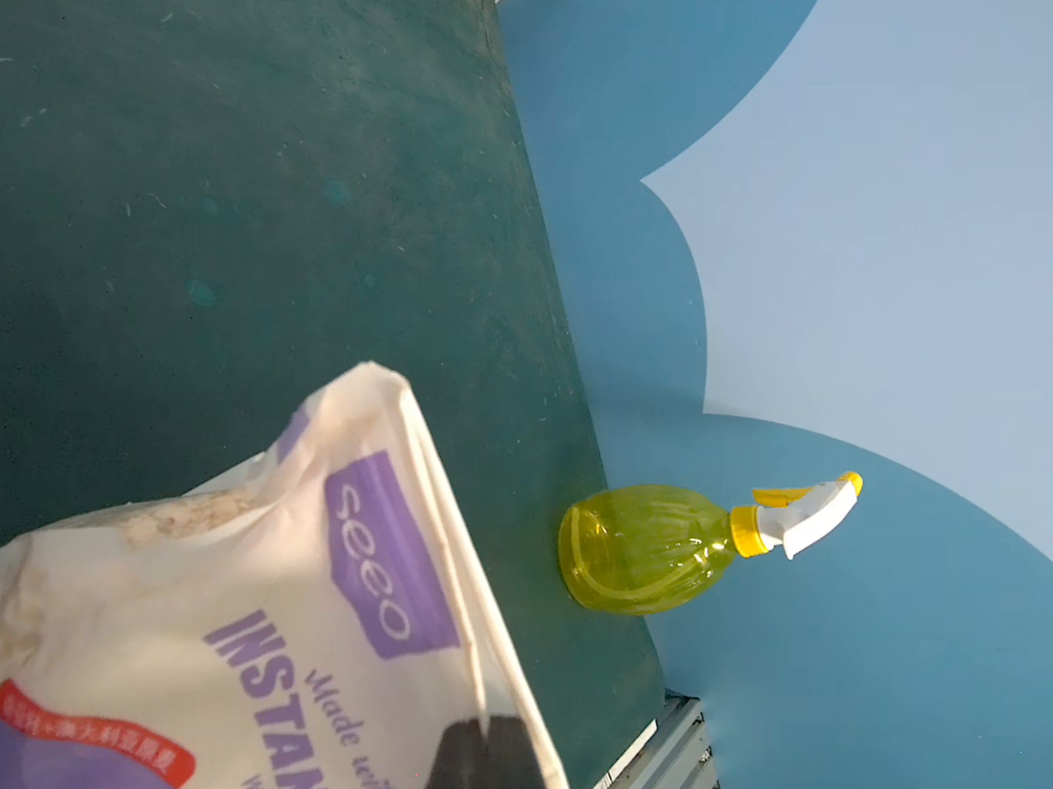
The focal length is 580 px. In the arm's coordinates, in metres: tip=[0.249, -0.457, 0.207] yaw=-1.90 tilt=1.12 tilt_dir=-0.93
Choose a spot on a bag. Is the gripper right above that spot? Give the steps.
Bag: pixel (216, 682)
Spot straight below the gripper: (95, 675)
Gap right in the picture ≈ -0.022 m, ignoring height (the point only appears right of the landing spot because of the viewpoint)
Gap up in the picture ≈ 0.004 m
Picture right, in the arm's axes = (cos(yaw), sin(yaw)) = (cos(-1.90), sin(-1.90)) = (-0.323, -0.946)
Picture up, in the arm's axes = (-sin(yaw), cos(yaw)) = (0.946, -0.323)
Move = gap right × picture right + gap up × picture up = -0.022 × (-0.323, -0.946) + 0.004 × (0.946, -0.323) = (0.011, 0.020) m
Target = tip + move = (0.249, -0.457) + (0.011, 0.020) = (0.260, -0.437) m
Distance to move = √(0.011² + 0.020²) = 0.023 m
Lined up (within 0.02 m)? 0.023 ≥ 0.02, so no
